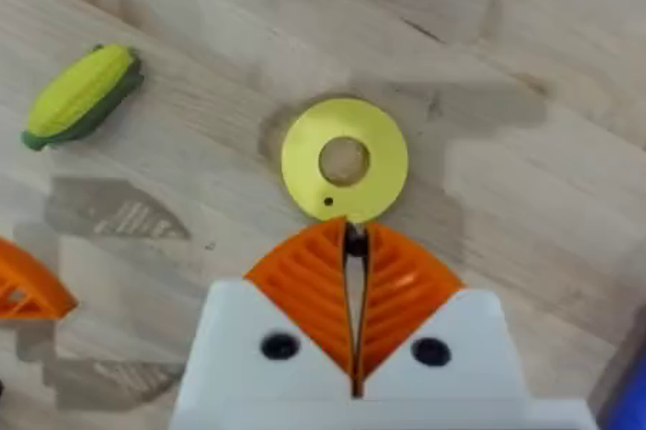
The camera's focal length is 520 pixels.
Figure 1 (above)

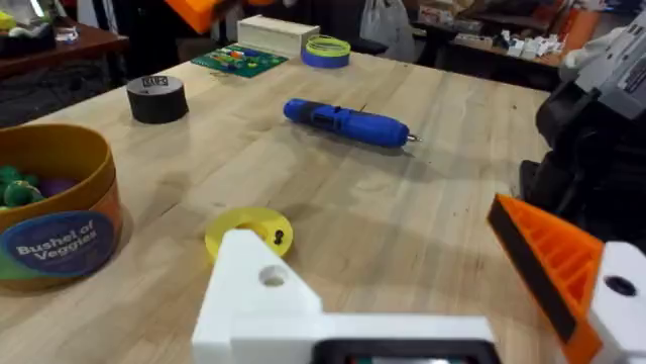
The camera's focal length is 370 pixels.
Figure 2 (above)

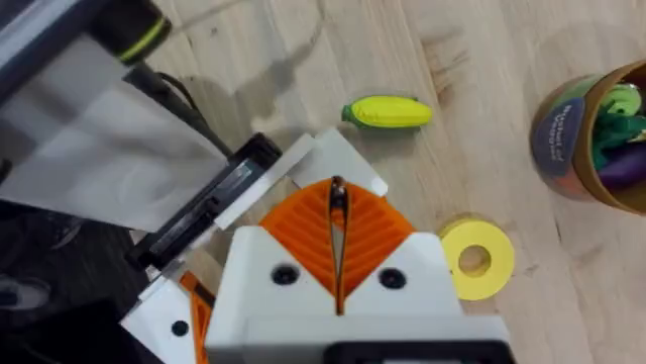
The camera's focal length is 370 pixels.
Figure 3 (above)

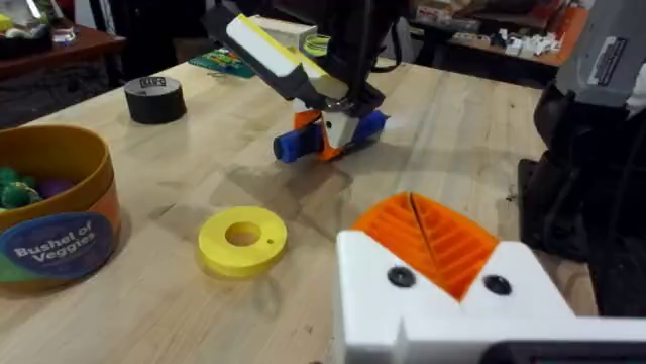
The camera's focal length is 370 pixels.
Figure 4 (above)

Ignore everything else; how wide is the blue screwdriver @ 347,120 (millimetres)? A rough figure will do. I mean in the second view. 42 millimeters
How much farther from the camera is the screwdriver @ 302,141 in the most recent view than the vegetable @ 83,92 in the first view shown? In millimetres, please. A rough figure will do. 146 millimeters
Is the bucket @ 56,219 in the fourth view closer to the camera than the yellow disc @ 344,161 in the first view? yes
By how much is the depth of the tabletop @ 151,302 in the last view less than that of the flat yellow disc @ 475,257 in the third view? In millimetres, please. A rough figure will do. 93 millimeters
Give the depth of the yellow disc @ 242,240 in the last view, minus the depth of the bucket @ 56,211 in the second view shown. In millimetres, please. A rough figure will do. 108 millimeters
